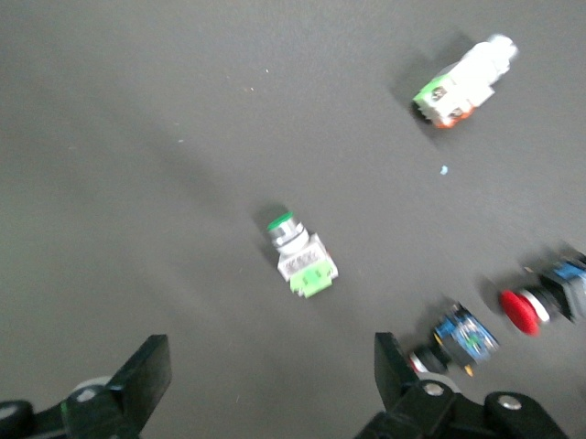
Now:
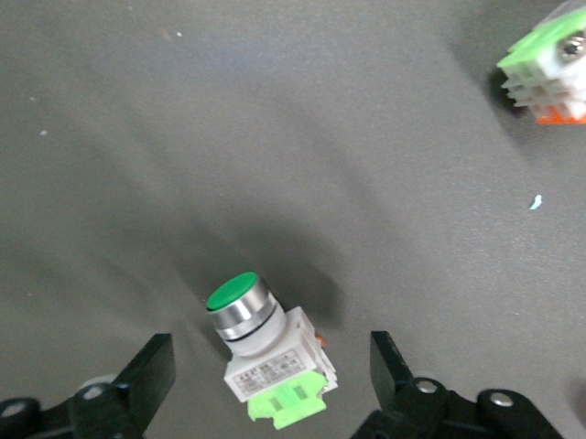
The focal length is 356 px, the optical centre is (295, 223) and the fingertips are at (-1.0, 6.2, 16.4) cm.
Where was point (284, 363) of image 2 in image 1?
[309, 256]
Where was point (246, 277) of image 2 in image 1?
[287, 214]
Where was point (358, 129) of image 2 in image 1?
[345, 133]
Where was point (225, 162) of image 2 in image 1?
[275, 153]
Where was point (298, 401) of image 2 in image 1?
[316, 278]
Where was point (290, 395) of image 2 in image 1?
[312, 275]
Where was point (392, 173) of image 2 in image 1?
[363, 156]
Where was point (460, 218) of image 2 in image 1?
[403, 180]
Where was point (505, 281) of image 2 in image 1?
[431, 215]
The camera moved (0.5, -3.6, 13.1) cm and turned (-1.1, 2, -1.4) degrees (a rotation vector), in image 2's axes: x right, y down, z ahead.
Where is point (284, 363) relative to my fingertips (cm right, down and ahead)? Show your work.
Same point in image 1: (309, 256)
Lens distortion: small
Corrected for the turn = (309, 256) rotated by (1.1, -2, 1.4) degrees = (296, 249)
Shift in y = 249 − 363 = -114 px
Pixels from centre = 249 − 223 = 26 px
Depth = (focal length × move down − pixels from centre × move ahead) / shift = (356 × (-3.6) − 26 × 13.1) / (-114) = (-1281.6 − 340.6) / (-114) = -1622.2 / (-114) = 14.2 cm
Right of the camera = (x − centre x) × depth / focal length = (284 − 295) × 14.2 / 356 = -0.4 cm
Down from the camera = (y − centre y) × depth / focal length = (363 − 223) × 14.2 / 356 = 5.6 cm
Offset = (right, down, depth) − fingertips = (-0.4, 5.6, 14.2) − (-1.0, 6.2, 16.4) = (0.6, -0.6, -2.2) cm
If I closed now, would that point be between the fingertips? yes
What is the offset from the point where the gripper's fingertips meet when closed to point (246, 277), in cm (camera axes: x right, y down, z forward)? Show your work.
Same point in image 1: (287, 214)
Lens distortion: small
Corrected for the turn = (287, 214) rotated by (1.1, -2, 1.4) degrees = (275, 207)
Shift in y = 207 − 277 = -70 px
Pixels from centre = 207 − 223 = -16 px
Depth = (focal length × move down − pixels from centre × move ahead) / shift = (356 × (-3.6) − (-16) × 13.1) / (-70) = (-1281.6 − (-209.6)) / (-70) = -1072 / (-70) = 15.3 cm
Right of the camera = (x − centre x) × depth / focal length = (246 − 295) × 15.3 / 356 = -2.1 cm
Down from the camera = (y − centre y) × depth / focal length = (277 − 223) × 15.3 / 356 = 2.3 cm
Offset = (right, down, depth) − fingertips = (-2.1, 2.3, 15.3) − (-1.0, 6.2, 16.4) = (-1.1, -3.9, -1.1) cm
If I closed now, would that point be between the fingertips? no
